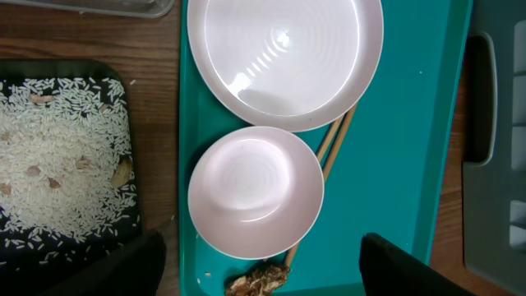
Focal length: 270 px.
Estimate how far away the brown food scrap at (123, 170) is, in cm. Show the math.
Real size ≈ 2.8 cm
Edge pixels: (115, 188), (129, 160)
Size in the image = √((129 - 115)² + (188 - 160)²) = 31 px
Distance from the camera = focal length · real size / size in the image = 270 · 2.8 / 31 = 24.4 cm
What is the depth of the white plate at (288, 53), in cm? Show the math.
Real size ≈ 17.3 cm
Edge pixels: (197, 65), (376, 65)
Size in the image = 376 - 197 = 179 px
Distance from the camera = focal length · real size / size in the image = 270 · 17.3 / 179 = 26.1 cm
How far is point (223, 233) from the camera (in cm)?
24.7
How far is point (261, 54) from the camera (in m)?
0.253
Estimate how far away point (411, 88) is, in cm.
30.3
